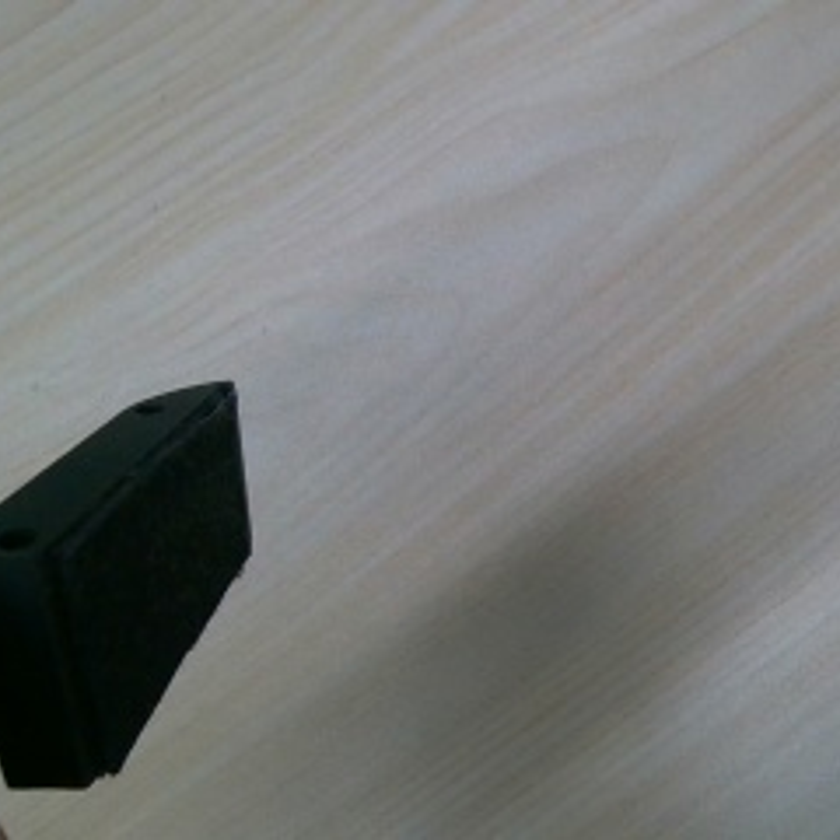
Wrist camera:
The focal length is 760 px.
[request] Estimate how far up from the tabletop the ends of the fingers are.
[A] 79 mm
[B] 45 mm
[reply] [B] 45 mm
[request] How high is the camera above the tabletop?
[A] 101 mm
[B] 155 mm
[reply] [B] 155 mm
